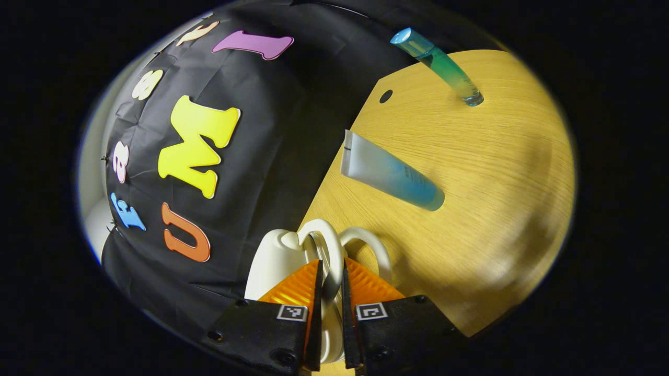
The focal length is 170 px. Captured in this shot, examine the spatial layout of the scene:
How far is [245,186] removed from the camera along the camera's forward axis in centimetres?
44.9

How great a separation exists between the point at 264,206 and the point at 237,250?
0.26 m

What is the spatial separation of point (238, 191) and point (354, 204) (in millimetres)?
360

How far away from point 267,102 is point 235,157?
206 millimetres

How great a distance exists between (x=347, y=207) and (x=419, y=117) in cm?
24.5

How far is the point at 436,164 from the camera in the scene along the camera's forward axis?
185 mm

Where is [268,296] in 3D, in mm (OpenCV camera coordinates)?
(-38, 71, 72)

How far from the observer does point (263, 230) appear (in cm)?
50.8

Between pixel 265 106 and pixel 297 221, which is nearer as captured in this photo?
pixel 265 106

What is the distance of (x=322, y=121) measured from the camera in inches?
17.17

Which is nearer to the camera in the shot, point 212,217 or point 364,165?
point 364,165

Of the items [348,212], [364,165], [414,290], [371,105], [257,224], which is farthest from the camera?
[257,224]

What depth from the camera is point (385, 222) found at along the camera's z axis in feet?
0.75

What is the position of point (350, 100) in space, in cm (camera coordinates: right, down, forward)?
(5.0, -30.6, 42.9)

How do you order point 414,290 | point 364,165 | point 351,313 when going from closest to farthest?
1. point 351,313
2. point 364,165
3. point 414,290

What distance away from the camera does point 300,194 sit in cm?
49.5

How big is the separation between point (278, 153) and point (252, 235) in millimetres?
331

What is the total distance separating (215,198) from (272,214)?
0.21m

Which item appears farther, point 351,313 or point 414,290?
point 414,290

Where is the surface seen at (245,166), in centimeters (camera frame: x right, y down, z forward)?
(-25.9, -7.7, 43.0)

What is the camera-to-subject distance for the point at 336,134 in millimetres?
460

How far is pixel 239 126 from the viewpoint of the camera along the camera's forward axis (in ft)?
1.27

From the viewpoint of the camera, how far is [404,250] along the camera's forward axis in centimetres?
17.8
